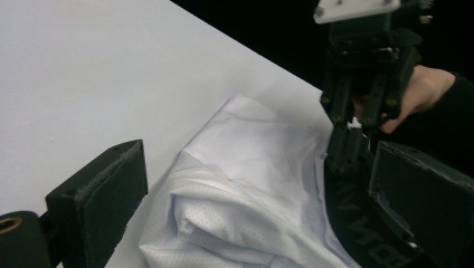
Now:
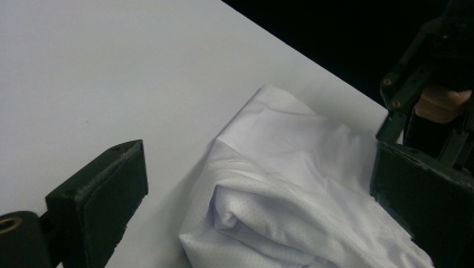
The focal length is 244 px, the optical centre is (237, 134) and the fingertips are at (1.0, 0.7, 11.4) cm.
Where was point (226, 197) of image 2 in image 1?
[182, 205]
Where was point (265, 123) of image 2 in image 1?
[231, 132]
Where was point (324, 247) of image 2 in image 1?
[279, 244]
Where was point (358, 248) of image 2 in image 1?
[311, 243]
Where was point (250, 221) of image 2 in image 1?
[207, 226]
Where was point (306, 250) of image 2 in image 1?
[264, 249]
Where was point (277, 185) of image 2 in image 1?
[236, 191]
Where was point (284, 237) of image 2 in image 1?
[241, 238]
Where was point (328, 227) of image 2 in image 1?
[281, 225]
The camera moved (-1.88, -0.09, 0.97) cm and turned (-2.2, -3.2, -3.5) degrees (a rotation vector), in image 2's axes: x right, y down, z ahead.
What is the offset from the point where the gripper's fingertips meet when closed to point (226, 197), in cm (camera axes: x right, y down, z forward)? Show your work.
Same point in image 1: (182, 205)
Lens distortion: small
Without the rotation = (182, 205) rotated by (2.2, 3.2, 3.5) degrees = (193, 191)
Shift in x = 193 - 226 = -33 px
Pixels from centre = 193 - 237 = -44 px
Depth = (focal length * move right - pixels from centre * move ahead) / shift = (244 * (-1.88) - (-44) * 0.97) / (-33) = (-458.72 - (-42.68)) / (-33) = -416.04 / (-33) = 12.6 cm
Right of the camera = (x - centre x) * depth / focal length = (226 - 237) * 12.6 / 244 = -0.6 cm
Down from the camera = (y - centre y) * depth / focal length = (197 - 134) * 12.6 / 244 = 3.3 cm
Offset = (right, down, depth) - fingertips = (-0.6, 3.3, 12.6) - (1.0, 0.7, 11.4) = (-1.6, 2.6, 1.2) cm
Between the fingers? no
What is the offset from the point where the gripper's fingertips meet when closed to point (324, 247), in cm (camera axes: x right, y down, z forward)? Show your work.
Same point in image 1: (279, 244)
Lens distortion: small
Without the rotation = (279, 244) rotated by (2.2, 3.2, 3.5) degrees = (286, 237)
Shift in x = 286 - 324 = -38 px
Pixels from centre = 286 - 237 = 49 px
Depth = (focal length * move right - pixels from centre * move ahead) / shift = (244 * (-1.88) - 49 * 0.97) / (-38) = (-458.72 - 47.53) / (-38) = -506.25 / (-38) = 13.3 cm
Right of the camera = (x - centre x) * depth / focal length = (324 - 237) * 13.3 / 244 = 4.7 cm
Down from the camera = (y - centre y) * depth / focal length = (247 - 134) * 13.3 / 244 = 6.2 cm
Offset = (right, down, depth) - fingertips = (4.7, 6.2, 13.3) - (1.0, 0.7, 11.4) = (3.7, 5.5, 1.9) cm
Between the fingers? no
